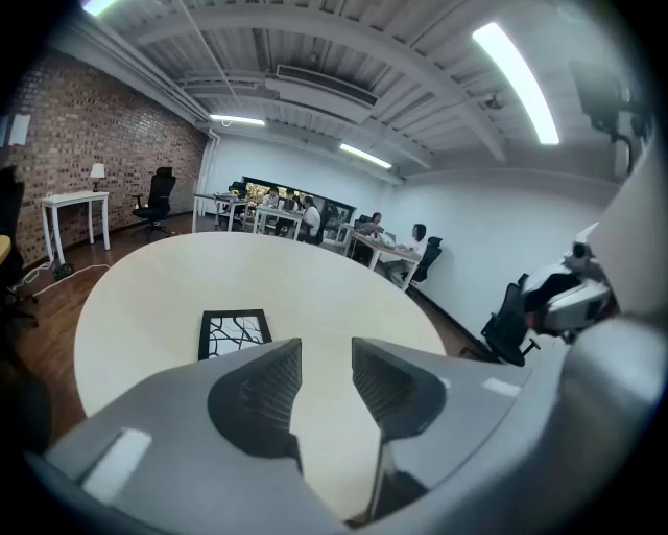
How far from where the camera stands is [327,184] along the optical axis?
3.330 m

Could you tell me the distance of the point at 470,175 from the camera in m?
1.619

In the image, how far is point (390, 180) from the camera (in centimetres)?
311.0

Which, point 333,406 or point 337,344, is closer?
point 333,406

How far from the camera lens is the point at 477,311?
145.9 cm

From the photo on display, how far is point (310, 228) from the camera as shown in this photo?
8.020 ft

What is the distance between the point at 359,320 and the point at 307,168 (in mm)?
3661

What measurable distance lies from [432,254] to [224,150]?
15.060ft

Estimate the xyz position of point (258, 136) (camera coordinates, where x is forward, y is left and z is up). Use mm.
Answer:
(2496, 1526, 2628)

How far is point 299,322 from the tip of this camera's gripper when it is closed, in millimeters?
187

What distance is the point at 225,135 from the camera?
2525 millimetres

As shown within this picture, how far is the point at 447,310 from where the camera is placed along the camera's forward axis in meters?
1.848

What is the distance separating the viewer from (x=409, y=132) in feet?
6.140

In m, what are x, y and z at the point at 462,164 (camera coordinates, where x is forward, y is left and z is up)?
(1.692, -1.900, 1.485)

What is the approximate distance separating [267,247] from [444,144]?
9.508ft

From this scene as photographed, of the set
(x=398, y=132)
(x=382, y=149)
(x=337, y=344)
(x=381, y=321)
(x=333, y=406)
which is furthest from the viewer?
(x=382, y=149)

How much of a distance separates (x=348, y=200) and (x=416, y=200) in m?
1.547

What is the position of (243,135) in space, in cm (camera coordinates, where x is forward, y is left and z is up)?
(249.1, 188.9, 274.5)

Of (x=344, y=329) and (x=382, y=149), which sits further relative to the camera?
(x=382, y=149)

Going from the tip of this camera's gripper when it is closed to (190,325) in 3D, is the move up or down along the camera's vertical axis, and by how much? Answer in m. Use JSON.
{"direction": "down", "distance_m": 0.039}

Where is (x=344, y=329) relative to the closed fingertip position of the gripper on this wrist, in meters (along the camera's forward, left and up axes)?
(0.180, -0.014, -0.070)

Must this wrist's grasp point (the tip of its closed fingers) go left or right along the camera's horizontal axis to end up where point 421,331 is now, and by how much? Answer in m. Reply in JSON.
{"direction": "right", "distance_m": 0.204}

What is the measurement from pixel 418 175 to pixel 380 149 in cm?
90.4

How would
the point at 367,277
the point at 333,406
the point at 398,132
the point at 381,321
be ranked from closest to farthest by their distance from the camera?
the point at 333,406 → the point at 381,321 → the point at 367,277 → the point at 398,132

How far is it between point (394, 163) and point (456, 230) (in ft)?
7.028

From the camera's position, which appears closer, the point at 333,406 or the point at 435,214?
the point at 333,406

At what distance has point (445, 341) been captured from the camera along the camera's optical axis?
1.405m
